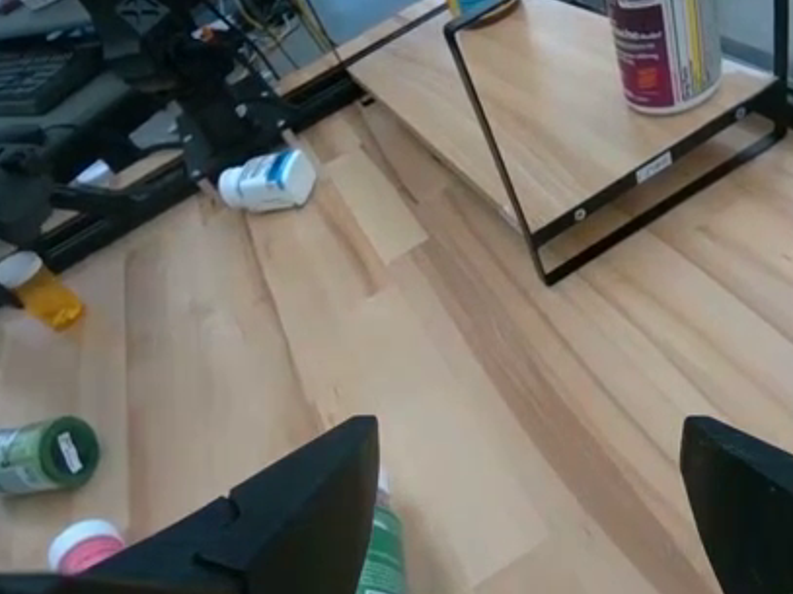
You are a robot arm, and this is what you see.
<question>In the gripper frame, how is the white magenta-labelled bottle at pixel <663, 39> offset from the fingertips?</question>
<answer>right by 3.9 inches, then up by 3.4 inches, then forward by 12.6 inches</answer>
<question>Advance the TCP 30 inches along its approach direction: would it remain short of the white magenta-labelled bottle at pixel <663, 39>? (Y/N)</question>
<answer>N</answer>
